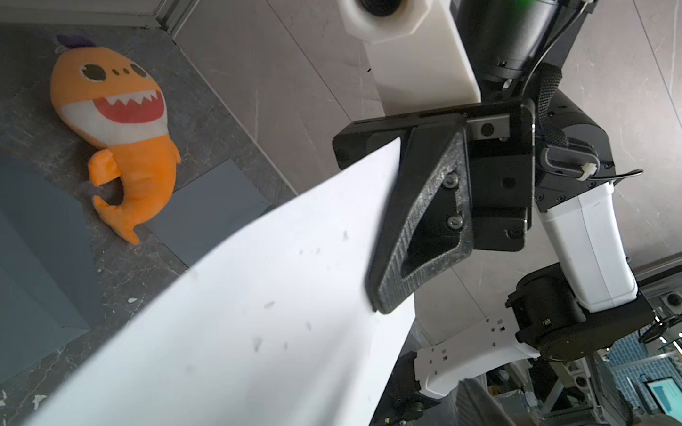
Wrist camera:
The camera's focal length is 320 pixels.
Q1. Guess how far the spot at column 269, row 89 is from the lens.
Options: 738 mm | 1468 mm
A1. 738 mm

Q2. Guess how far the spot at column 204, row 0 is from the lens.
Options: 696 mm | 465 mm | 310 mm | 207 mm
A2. 696 mm

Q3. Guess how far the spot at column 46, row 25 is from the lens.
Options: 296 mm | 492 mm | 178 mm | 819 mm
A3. 492 mm

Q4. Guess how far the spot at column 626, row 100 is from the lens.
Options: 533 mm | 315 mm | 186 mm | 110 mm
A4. 533 mm

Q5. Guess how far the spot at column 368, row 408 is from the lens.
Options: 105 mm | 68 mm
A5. 105 mm

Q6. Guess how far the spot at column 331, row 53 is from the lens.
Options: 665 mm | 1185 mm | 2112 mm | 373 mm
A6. 665 mm

